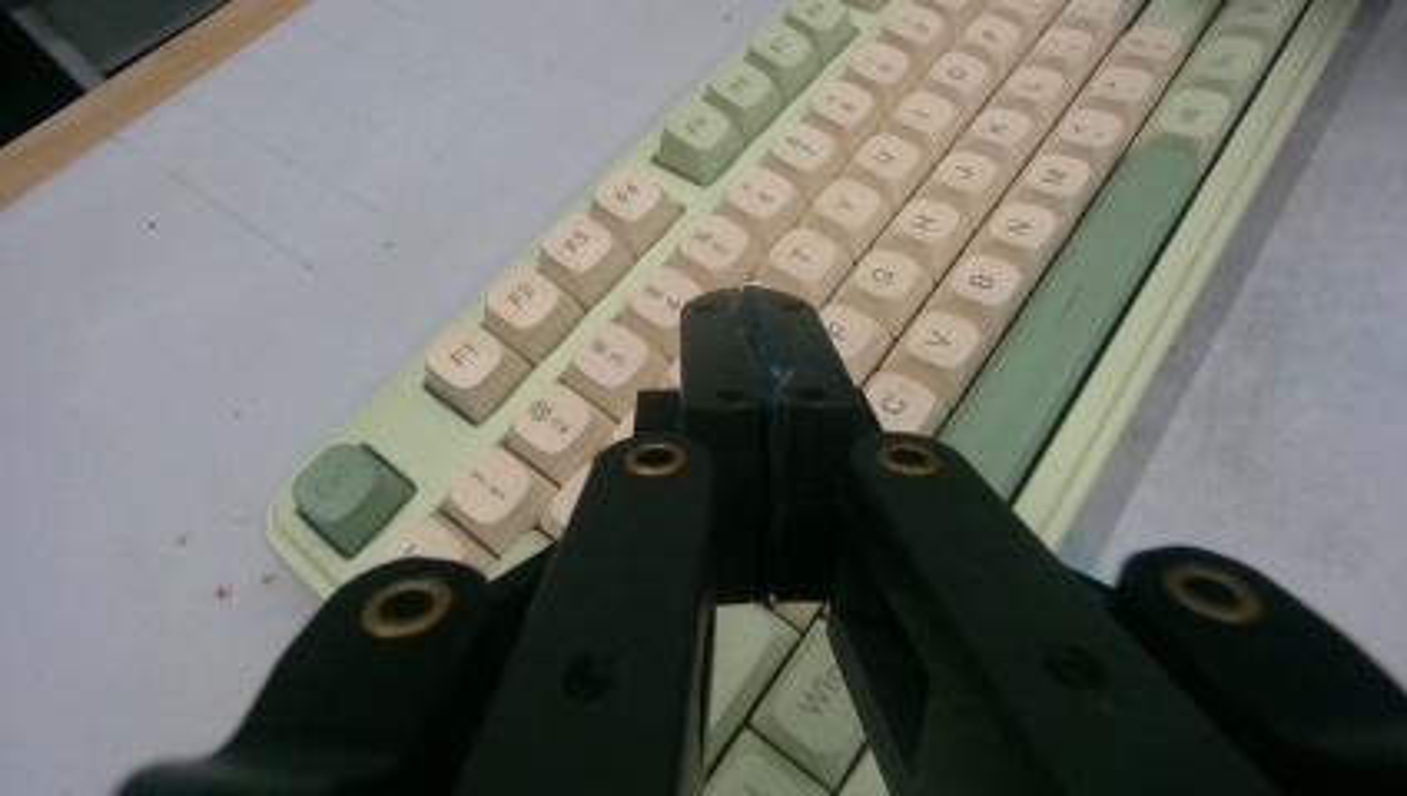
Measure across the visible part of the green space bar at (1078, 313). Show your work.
Real size ≈ 1.6 cm
Opposite edges: (1038, 289), (1106, 330)
Apparent size = √((1106 − 1038)² + (330 − 289)²) = 79 px
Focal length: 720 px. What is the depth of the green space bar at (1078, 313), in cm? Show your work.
Depth = focal length × real size / apparent size = 720 × 1.6 / 79 = 14.6 cm
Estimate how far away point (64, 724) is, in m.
0.170
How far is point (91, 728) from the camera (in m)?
0.168
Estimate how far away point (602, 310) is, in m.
0.172
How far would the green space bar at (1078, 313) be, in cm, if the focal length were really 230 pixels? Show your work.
Depth = focal length × real size / apparent size = 230 × 1.6 / 79 = 4.7 cm
